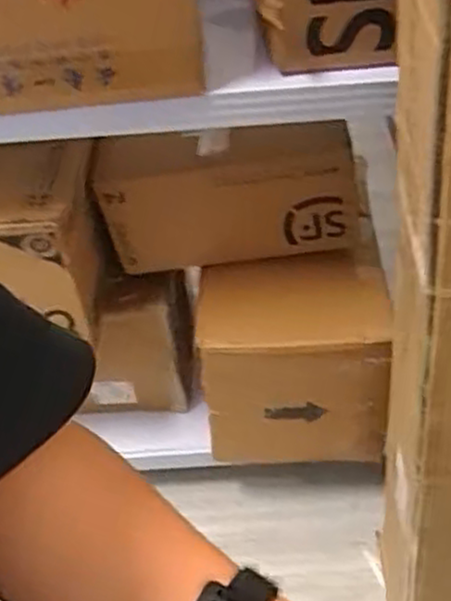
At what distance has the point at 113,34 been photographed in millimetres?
749

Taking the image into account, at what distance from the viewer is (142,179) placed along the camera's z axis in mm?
1109

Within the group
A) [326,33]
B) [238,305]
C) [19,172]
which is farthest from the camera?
[238,305]

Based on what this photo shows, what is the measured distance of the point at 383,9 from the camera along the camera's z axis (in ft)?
2.532

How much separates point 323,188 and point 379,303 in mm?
211

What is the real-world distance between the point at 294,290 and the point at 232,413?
0.237 metres

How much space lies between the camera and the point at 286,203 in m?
1.130

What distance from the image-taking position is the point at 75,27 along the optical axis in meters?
0.741

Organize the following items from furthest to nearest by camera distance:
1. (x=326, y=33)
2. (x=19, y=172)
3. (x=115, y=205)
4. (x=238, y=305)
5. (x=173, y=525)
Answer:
(x=238, y=305) → (x=115, y=205) → (x=19, y=172) → (x=326, y=33) → (x=173, y=525)

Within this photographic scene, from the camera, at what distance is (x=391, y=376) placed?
112.6 cm

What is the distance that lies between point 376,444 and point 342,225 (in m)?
0.385

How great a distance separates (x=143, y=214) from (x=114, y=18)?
1.426 feet

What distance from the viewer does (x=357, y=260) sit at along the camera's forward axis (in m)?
1.200

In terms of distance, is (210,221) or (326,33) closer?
(326,33)

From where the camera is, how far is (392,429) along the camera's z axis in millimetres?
1233

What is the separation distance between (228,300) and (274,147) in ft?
0.929

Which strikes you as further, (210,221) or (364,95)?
(210,221)

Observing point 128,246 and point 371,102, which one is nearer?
point 371,102

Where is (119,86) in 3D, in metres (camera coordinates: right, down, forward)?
(-0.118, -0.237, 0.791)

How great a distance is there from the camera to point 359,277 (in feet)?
3.931

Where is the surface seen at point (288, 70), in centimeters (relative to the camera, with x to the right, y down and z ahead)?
(7.3, -26.6, 82.2)

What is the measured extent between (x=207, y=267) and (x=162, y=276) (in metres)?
0.078

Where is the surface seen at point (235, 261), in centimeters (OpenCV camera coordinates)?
(1.7, -6.6, 121.3)
